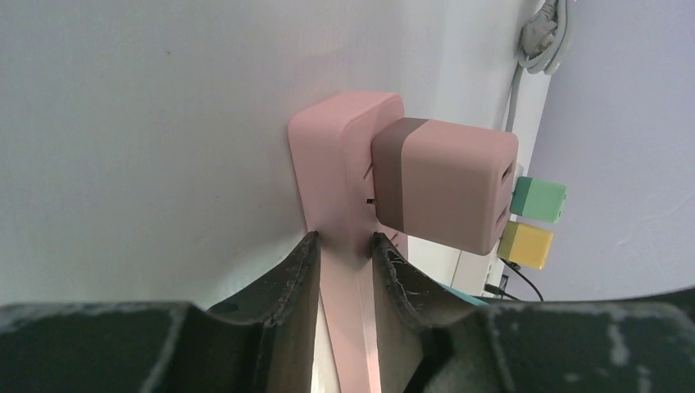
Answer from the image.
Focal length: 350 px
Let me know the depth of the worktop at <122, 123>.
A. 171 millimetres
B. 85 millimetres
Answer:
B
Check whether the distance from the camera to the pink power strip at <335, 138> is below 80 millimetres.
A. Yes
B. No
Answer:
B
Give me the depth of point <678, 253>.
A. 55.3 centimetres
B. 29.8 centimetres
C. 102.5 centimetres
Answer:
A
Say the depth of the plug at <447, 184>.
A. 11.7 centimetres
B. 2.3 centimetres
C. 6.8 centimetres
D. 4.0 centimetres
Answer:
A
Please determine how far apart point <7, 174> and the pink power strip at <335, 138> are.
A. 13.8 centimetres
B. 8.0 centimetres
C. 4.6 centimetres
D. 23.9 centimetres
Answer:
B
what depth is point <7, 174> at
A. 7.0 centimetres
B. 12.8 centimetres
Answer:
A
